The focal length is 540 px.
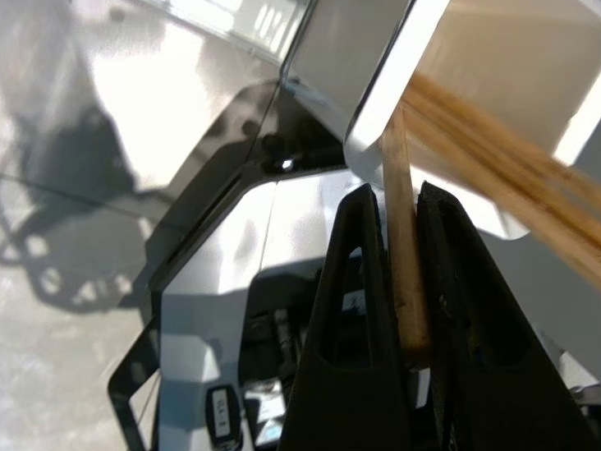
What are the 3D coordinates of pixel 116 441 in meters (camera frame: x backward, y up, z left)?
(-0.901, -0.352, 0.298)

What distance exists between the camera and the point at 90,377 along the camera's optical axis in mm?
844

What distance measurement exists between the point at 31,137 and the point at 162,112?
166 millimetres

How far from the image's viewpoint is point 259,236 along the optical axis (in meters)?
0.549

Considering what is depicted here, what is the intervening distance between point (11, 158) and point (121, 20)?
0.748 ft

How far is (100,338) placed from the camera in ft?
2.700

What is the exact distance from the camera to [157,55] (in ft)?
2.414

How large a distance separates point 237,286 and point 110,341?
36.9 centimetres

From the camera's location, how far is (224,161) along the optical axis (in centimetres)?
77.3

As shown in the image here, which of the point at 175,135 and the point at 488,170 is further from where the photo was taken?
the point at 175,135

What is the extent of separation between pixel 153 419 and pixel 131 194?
0.305 meters

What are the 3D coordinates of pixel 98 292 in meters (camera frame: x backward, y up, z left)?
(-0.798, -0.095, 0.286)

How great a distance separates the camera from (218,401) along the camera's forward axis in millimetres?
461

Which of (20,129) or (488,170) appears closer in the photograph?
(488,170)

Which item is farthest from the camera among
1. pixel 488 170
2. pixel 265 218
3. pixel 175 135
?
pixel 175 135

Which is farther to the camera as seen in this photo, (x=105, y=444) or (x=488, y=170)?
(x=105, y=444)

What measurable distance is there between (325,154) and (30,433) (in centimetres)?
65.1

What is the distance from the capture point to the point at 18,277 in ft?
2.536

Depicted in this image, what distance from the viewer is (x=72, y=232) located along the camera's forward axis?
2.514 ft

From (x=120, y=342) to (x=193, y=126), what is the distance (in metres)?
0.345

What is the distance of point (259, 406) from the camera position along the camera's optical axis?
651 millimetres

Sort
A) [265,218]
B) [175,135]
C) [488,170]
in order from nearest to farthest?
[488,170]
[265,218]
[175,135]

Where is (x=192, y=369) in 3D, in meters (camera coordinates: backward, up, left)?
(-0.581, -0.153, 0.113)
